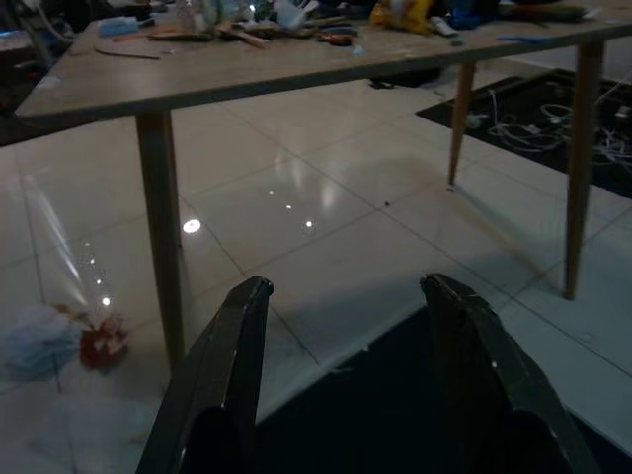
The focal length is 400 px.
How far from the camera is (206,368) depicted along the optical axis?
0.073 metres

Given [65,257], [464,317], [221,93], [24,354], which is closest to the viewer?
[464,317]

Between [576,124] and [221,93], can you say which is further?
[576,124]

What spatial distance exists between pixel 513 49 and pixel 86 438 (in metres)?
1.081

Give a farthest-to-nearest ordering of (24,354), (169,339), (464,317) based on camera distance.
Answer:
(24,354), (169,339), (464,317)

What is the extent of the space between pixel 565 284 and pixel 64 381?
4.212 feet

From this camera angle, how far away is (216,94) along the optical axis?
0.526 m

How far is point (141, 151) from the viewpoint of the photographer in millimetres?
636

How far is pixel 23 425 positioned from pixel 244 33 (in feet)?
3.028

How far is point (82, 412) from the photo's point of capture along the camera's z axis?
2.888 feet

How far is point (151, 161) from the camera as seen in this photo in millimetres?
641

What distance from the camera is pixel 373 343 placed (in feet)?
3.298

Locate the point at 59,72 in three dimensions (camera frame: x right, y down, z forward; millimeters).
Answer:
(-401, -249, 621)

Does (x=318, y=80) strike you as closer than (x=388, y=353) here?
Yes

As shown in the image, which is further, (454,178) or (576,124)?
(454,178)

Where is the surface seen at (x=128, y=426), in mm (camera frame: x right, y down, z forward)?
(-407, 405, 854)

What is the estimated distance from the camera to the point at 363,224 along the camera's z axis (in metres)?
1.384

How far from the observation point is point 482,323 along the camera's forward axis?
8.2 centimetres

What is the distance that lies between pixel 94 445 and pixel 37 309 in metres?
0.397

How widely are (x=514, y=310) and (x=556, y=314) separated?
4.11 inches

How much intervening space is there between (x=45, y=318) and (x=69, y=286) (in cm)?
20.1

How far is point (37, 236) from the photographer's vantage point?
136.3 centimetres

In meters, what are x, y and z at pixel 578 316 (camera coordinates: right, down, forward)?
(0.674, 0.215, 1.065)
